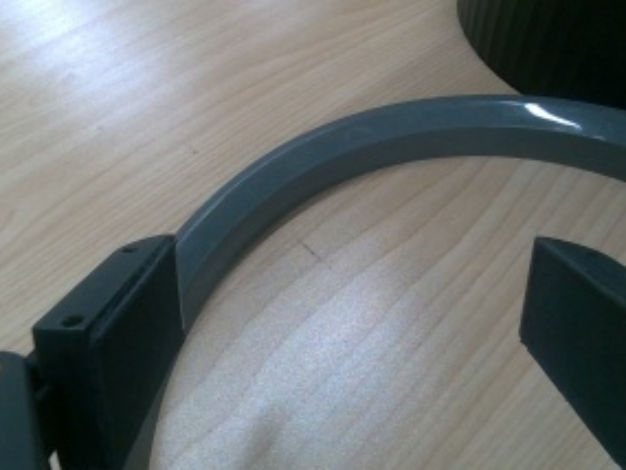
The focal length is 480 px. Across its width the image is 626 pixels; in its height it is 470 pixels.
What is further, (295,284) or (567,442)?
(295,284)

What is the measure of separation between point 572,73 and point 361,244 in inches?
4.44

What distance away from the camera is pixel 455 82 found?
0.227 metres

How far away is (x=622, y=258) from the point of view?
0.559 feet

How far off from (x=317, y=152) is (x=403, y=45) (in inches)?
3.82

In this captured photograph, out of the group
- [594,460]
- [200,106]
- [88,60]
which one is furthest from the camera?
[88,60]

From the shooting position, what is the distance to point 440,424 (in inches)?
5.60

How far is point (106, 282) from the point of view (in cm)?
7.9

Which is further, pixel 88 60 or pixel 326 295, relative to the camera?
pixel 88 60

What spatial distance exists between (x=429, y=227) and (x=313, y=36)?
0.133 metres

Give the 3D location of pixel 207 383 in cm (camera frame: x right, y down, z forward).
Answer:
(-3.4, 4.8, 15.3)

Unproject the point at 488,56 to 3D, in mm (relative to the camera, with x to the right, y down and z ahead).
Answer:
(84, -86, 229)

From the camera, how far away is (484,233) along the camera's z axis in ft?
0.587

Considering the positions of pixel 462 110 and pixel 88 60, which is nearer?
pixel 462 110

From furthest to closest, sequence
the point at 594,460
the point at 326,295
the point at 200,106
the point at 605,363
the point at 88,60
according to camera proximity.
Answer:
the point at 88,60
the point at 200,106
the point at 326,295
the point at 594,460
the point at 605,363

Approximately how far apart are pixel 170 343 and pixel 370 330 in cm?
8.2

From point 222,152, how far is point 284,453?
0.127 metres

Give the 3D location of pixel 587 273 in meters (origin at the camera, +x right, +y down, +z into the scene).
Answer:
(0.047, 0.007, 0.082)

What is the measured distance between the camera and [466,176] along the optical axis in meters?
0.195

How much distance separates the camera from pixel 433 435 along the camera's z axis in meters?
0.141

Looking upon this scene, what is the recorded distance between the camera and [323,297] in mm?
168

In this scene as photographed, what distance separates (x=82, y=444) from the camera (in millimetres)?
69

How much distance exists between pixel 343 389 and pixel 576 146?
132 mm
